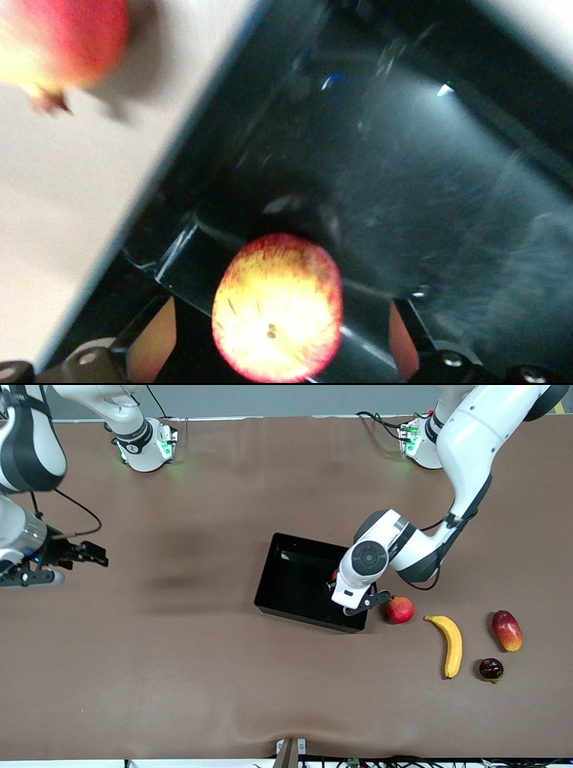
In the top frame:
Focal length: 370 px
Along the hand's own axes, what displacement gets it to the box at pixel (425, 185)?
The fingertips need to go 3 inches to the right, 2 inches up and 2 inches forward.
